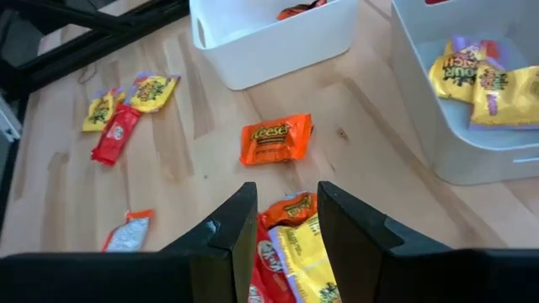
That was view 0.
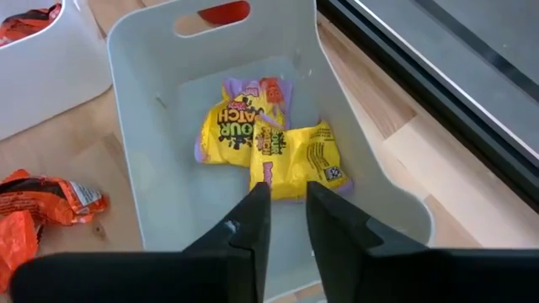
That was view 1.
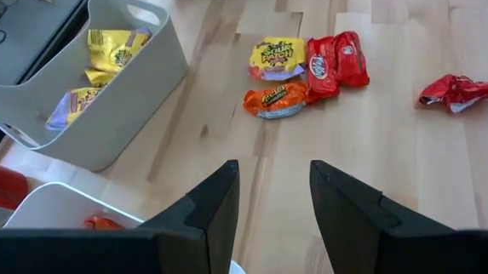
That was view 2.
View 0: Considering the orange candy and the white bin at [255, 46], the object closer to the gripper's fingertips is the orange candy.
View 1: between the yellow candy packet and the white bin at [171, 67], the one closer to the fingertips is the yellow candy packet.
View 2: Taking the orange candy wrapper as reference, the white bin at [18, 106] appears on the left side in the photo.
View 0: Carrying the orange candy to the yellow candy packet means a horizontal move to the left in the frame.
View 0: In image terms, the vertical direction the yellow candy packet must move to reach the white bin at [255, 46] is up.
